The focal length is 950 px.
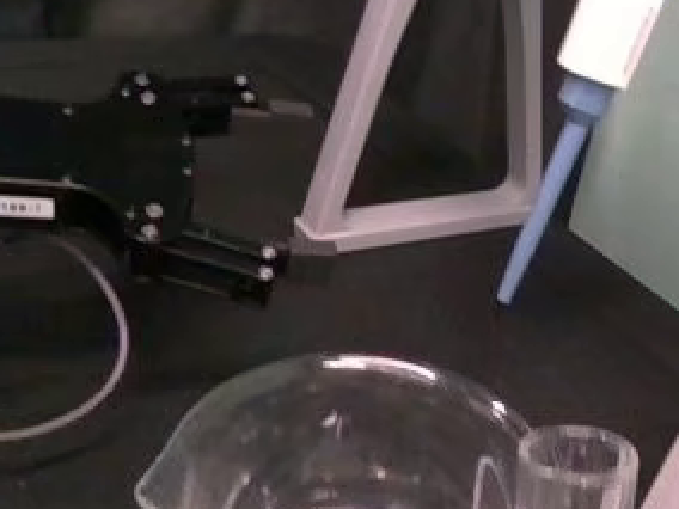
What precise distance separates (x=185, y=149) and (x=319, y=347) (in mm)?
134

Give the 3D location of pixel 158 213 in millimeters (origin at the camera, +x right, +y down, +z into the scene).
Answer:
(-63, -13, 358)

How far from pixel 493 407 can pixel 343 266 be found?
0.297 meters

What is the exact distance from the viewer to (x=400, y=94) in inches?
36.65

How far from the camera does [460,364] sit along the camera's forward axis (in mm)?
475

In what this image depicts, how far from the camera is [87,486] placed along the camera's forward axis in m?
0.379

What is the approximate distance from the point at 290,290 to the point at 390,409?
0.828 ft

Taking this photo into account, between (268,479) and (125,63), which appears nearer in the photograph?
(268,479)

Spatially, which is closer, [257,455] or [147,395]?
[257,455]

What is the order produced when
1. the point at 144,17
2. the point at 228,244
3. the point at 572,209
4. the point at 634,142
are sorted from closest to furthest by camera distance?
1. the point at 228,244
2. the point at 144,17
3. the point at 634,142
4. the point at 572,209

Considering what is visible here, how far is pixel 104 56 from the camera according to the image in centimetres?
76.9

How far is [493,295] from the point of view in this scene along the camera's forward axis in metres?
0.533

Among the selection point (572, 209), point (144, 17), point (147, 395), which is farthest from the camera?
point (572, 209)

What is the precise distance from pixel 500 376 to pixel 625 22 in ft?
0.642

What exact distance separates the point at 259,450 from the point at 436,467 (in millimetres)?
51

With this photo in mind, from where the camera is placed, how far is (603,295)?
53.9cm

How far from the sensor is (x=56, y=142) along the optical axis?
36.8cm

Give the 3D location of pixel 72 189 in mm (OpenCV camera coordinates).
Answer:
(-92, -21, 358)

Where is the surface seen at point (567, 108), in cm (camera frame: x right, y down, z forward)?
(8.8, -5.6, 36.1)

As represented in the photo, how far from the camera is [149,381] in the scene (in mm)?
437

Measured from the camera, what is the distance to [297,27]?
860mm

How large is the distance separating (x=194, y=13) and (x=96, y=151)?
48.5 centimetres

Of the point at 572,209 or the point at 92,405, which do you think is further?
the point at 572,209
